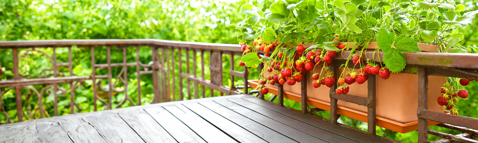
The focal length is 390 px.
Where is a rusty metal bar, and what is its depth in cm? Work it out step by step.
Location: (371, 104)
Endpoints: (371, 74), (371, 135)
Size in pixels = 135 − 74 = 61 px
Real size ≈ 16.7 cm
Distance from the camera = focal length × real size ÷ size in pixels = 390 × 16.7 ÷ 61 = 106.8 cm
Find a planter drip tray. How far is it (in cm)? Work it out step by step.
Location: (351, 112)
Endpoints: (249, 84), (440, 122)
Size in pixels = √((440 − 249)² + (122 − 84)²) = 195 px
Real size ≈ 56.1 cm
Distance from the camera = focal length × real size ÷ size in pixels = 390 × 56.1 ÷ 195 = 112.2 cm
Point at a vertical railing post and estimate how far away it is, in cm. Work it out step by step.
Location: (17, 87)
Endpoints: (14, 47), (20, 121)
Size in pixels = √((20 − 14)² + (121 − 47)²) = 74 px
Real size ≈ 39.5 cm
Distance from the camera = focal length × real size ÷ size in pixels = 390 × 39.5 ÷ 74 = 208.2 cm
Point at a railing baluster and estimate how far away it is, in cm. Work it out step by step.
Location: (195, 74)
Endpoints: (193, 49), (196, 98)
Size in pixels = √((196 − 193)² + (98 − 49)²) = 49 px
Real size ≈ 25.8 cm
Distance from the camera = focal length × real size ÷ size in pixels = 390 × 25.8 ÷ 49 = 205.3 cm
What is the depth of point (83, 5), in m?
2.869
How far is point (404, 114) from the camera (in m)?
1.023
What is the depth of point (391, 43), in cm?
94.5
